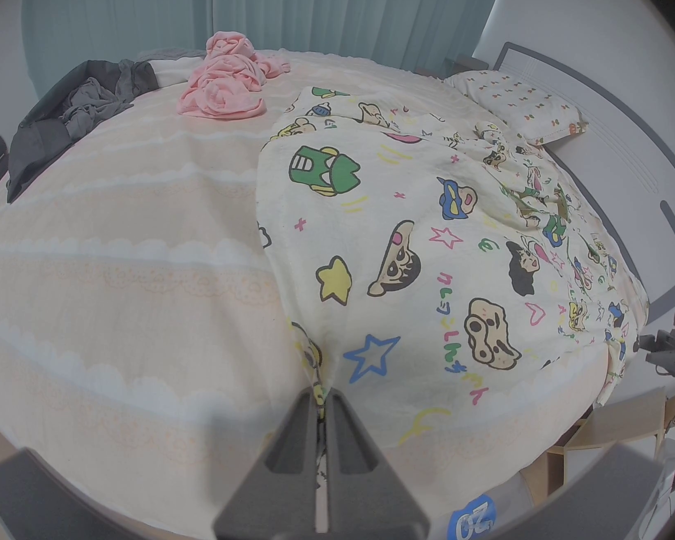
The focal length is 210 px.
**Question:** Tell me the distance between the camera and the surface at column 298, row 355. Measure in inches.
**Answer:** approximately 3.5 in

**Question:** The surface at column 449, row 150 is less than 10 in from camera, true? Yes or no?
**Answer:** yes

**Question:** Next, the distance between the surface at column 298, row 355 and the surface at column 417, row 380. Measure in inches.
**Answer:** approximately 2.3 in

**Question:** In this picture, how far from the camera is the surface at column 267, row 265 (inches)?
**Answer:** approximately 4.2 in

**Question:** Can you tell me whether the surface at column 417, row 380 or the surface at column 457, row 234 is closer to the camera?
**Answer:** the surface at column 417, row 380

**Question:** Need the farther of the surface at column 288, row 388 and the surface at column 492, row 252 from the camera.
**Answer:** the surface at column 492, row 252

